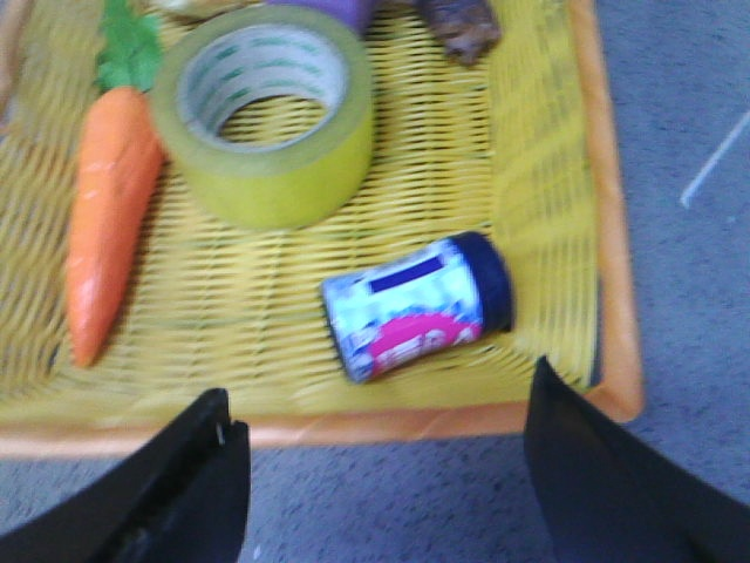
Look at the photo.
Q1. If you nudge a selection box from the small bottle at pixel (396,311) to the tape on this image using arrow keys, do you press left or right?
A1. left

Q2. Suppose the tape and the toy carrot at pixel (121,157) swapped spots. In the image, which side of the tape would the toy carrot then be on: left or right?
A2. right

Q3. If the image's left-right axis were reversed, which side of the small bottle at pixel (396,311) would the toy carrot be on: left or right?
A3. right

